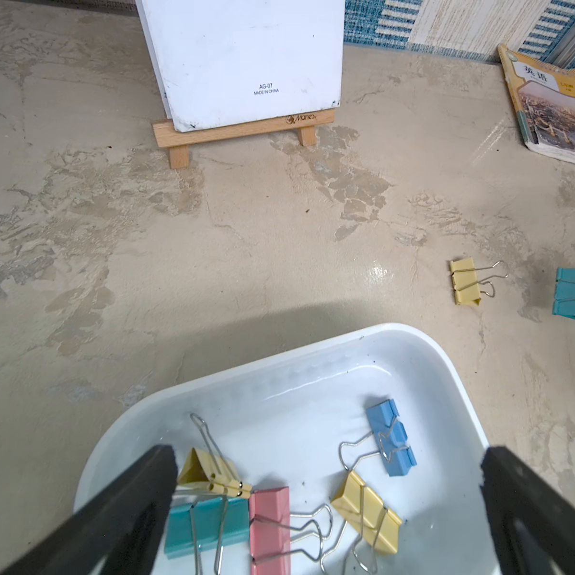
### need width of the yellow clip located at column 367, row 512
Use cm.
Just about 2.7 centimetres.

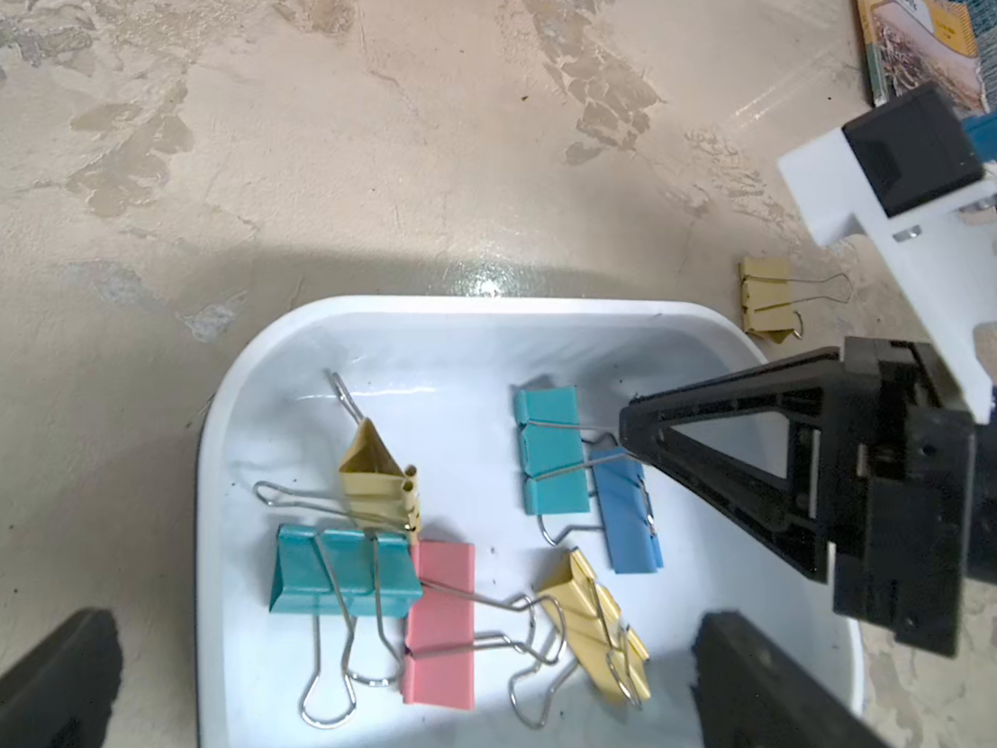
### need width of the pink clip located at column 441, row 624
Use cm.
Just about 2.6 centimetres.

